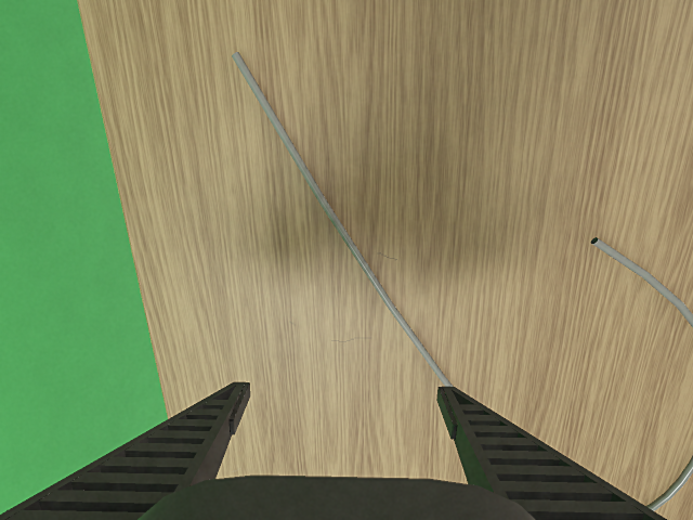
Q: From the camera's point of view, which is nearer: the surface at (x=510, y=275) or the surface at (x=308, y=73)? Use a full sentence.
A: Of the surface at (x=308, y=73) and the surface at (x=510, y=275), the one nearer the lens is the surface at (x=308, y=73).
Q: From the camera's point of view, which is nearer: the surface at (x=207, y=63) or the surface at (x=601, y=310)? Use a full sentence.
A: Of the surface at (x=601, y=310) and the surface at (x=207, y=63), the one nearer the lens is the surface at (x=207, y=63).
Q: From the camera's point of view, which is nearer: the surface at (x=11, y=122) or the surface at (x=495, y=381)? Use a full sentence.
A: Of the surface at (x=495, y=381) and the surface at (x=11, y=122), the one nearer the lens is the surface at (x=495, y=381).
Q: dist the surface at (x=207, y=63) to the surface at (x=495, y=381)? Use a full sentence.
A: The Euclidean distance from the surface at (x=207, y=63) to the surface at (x=495, y=381) measures 203 millimetres.
